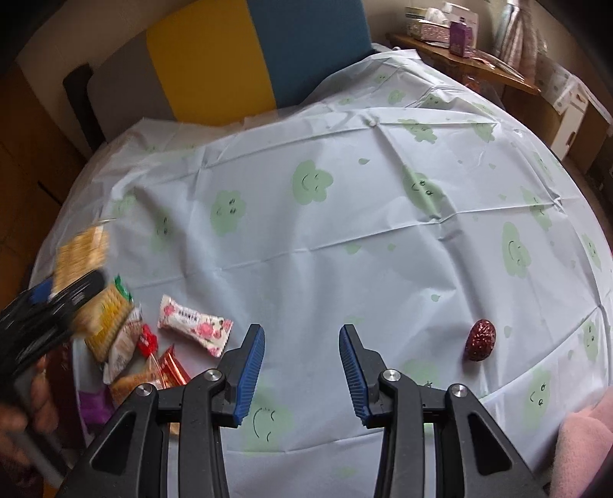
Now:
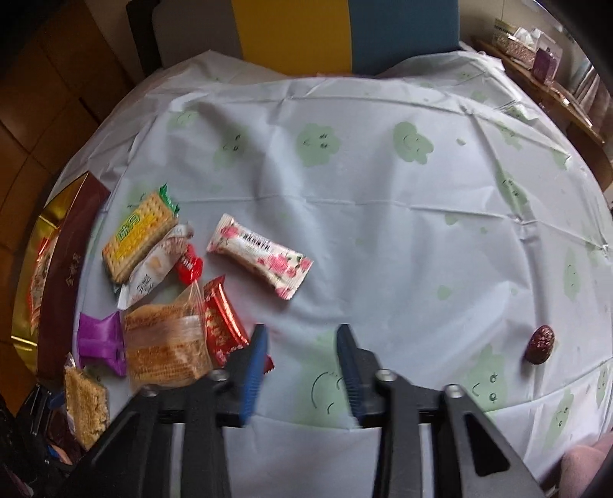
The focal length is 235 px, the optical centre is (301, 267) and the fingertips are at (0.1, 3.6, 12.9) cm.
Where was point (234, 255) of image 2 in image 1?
[175, 328]
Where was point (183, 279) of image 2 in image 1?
[144, 354]
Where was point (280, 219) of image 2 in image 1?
[203, 291]
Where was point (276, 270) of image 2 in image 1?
[205, 335]
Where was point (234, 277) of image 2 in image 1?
[180, 344]
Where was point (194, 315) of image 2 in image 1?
[156, 379]
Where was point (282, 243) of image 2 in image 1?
[206, 312]
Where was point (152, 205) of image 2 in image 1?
[111, 295]
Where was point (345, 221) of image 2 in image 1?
[254, 280]
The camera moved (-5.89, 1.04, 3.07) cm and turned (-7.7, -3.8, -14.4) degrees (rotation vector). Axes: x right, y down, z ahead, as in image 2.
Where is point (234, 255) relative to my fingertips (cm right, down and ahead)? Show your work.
Same point in image 1: (175, 328)
Lens distortion: too large to triangulate
Estimated depth ≈ 16.5 cm
Right of the camera = (x - centre x) * depth / focal length = (234 - 301) * 16.5 / 235 = -4.7 cm
Down from the camera = (y - centre y) * depth / focal length = (255 - 267) * 16.5 / 235 = -0.8 cm
Offset = (right, down, depth) - fingertips = (-4.7, -0.8, 16.5) - (0.1, 3.6, 12.9) = (-4.8, -4.4, 3.6) cm
Between the fingers? no
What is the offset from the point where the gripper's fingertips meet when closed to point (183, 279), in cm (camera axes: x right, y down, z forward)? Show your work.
Same point in image 1: (144, 354)
Lens distortion: too large to triangulate
Estimated depth ≈ 16.0 cm
Right of the camera ≈ -8.7 cm
Down from the camera ≈ 1.0 cm
Offset = (right, down, depth) - fingertips = (-8.7, 1.0, 16.0) - (0.1, 3.6, 12.9) = (-8.8, -2.6, 3.1) cm
Between the fingers? no
